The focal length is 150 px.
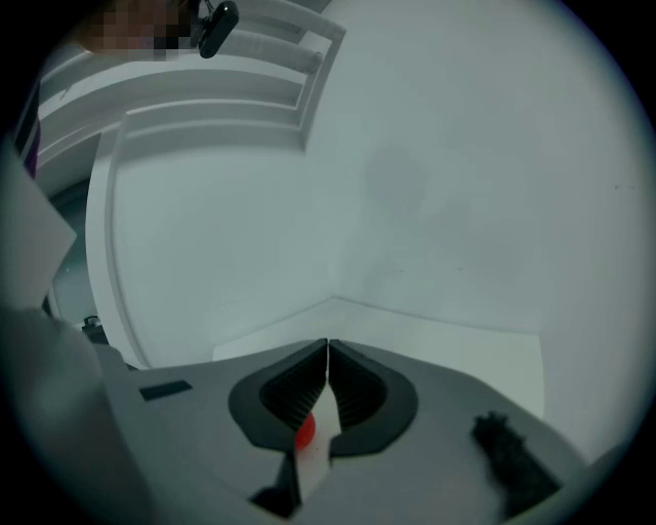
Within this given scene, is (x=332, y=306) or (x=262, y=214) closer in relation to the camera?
(x=262, y=214)

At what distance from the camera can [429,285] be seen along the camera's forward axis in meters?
0.410

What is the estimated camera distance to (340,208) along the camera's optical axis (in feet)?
2.040

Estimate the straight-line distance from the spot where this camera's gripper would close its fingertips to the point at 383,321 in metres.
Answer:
0.456

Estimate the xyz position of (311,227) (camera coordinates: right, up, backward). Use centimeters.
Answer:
(-8.9, 16.9, -74.8)

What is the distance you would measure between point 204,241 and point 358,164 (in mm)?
632

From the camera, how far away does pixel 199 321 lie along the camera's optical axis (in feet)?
1.511

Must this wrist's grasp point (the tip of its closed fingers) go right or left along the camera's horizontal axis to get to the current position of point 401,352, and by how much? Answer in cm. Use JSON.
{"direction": "right", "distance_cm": 19.1}

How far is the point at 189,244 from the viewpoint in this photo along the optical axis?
451 millimetres

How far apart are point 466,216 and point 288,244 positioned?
64.4cm

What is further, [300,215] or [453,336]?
[300,215]

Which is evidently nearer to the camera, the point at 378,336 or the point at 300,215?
the point at 378,336

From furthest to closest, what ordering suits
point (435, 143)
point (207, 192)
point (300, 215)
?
point (300, 215)
point (207, 192)
point (435, 143)

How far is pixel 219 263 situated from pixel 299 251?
0.343 m

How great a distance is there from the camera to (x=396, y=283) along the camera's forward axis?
19.74 inches

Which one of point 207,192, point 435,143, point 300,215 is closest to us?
point 435,143

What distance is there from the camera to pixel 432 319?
1.374ft

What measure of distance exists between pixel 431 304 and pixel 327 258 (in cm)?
50.1

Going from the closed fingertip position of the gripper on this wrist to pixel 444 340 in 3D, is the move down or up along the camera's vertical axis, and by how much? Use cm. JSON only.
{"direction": "down", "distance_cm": 15.6}

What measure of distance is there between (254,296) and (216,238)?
0.901 feet

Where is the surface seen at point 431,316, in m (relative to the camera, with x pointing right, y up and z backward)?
(0.320, -0.172, -0.421)

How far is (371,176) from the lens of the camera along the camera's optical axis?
475 millimetres

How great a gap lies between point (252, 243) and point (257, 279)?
5.84 inches

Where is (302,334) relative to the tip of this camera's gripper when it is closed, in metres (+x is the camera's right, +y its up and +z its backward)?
(-0.085, -0.205, -0.405)

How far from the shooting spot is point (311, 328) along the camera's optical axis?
54.2 cm

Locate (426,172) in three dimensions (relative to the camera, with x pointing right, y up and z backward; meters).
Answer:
(0.261, 0.237, -0.340)

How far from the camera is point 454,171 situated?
28.5cm
